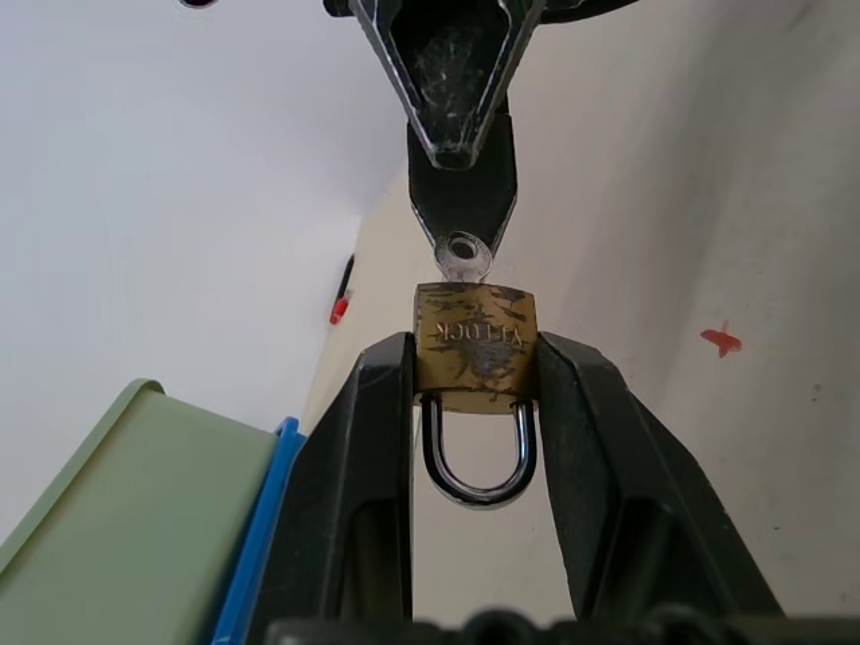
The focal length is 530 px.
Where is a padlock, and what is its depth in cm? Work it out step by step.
Pixel: (476, 329)
Edges: (475, 284), (475, 507)
Span in pixels = 507 - 284 = 223 px
Physical span ≈ 3.9 cm
Distance = focal length * physical span / span in pixels = 530 * 3.9 / 223 = 9.3 cm
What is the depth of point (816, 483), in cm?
12.4
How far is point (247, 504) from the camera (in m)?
0.423
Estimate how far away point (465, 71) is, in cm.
8.1
